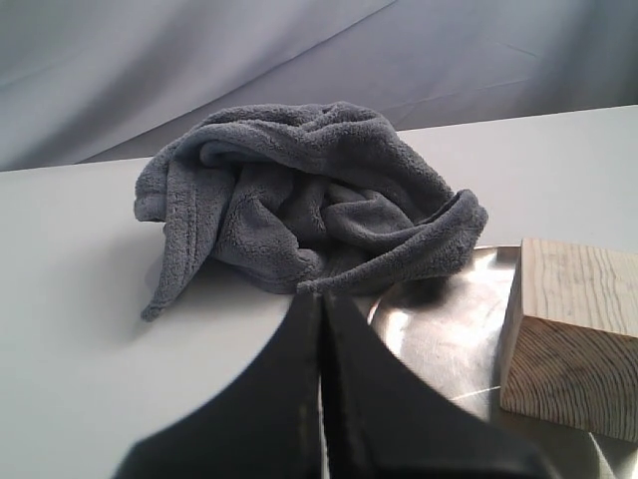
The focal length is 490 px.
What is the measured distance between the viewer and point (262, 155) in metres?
0.427

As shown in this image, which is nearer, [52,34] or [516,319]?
[516,319]

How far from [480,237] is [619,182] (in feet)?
0.670

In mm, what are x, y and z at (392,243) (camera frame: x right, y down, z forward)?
(62, 22, 408)

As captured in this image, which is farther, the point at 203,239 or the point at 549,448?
the point at 203,239

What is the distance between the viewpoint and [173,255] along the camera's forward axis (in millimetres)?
386

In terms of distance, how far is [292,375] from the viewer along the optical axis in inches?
3.09

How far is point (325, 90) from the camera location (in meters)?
1.131

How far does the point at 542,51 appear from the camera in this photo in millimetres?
1198

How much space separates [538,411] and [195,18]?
3.105ft

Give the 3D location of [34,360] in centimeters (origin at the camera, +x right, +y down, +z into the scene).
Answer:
(-20.9, 10.6, 36.7)

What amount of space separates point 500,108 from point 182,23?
787mm

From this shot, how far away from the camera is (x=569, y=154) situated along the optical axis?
0.623 meters

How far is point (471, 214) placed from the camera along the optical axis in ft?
1.330

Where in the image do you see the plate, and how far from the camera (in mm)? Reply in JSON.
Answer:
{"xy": [439, 344], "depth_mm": 354}

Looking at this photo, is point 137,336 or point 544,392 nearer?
point 544,392

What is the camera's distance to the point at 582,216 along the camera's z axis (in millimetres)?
497

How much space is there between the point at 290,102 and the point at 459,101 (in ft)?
1.387
